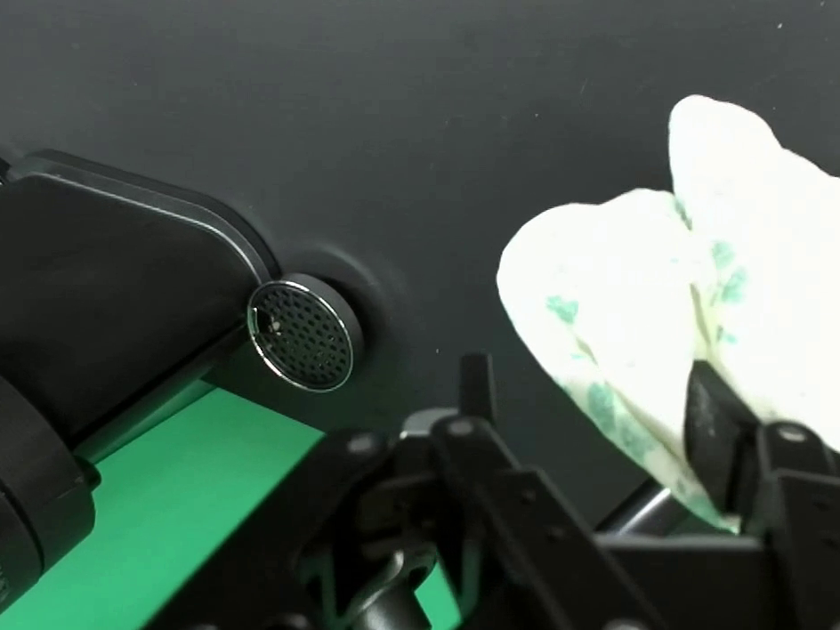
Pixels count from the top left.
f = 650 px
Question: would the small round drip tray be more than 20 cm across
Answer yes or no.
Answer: no

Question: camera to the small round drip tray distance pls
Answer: about 46.2 cm

